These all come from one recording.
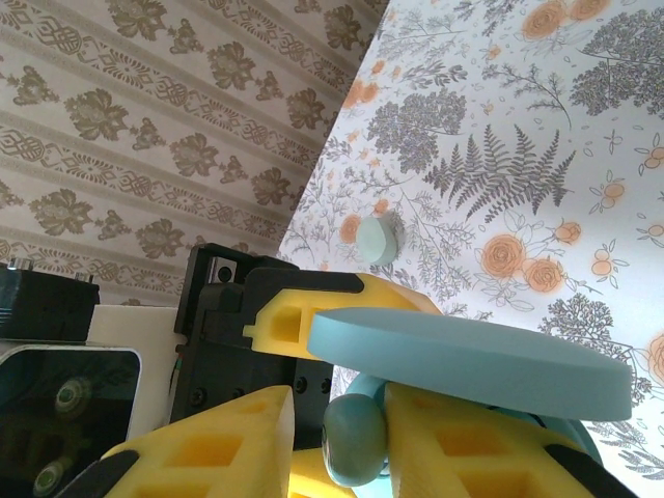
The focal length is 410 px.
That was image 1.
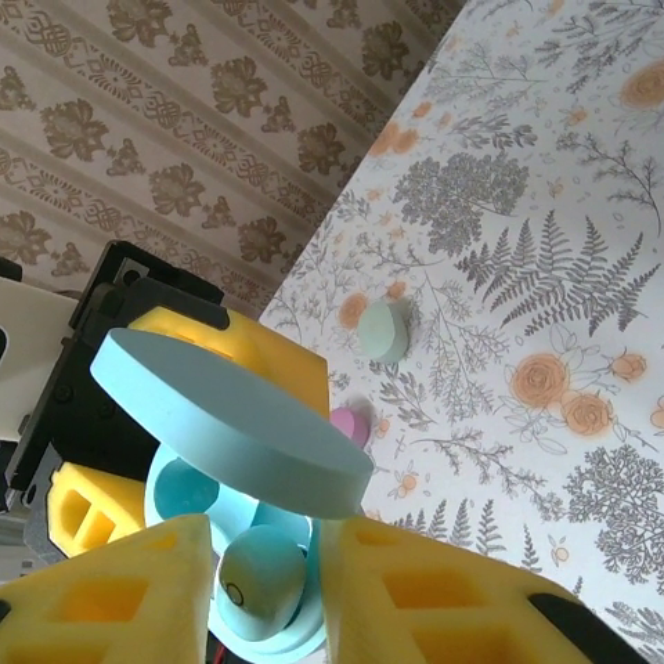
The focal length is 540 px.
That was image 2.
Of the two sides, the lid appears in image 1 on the right.
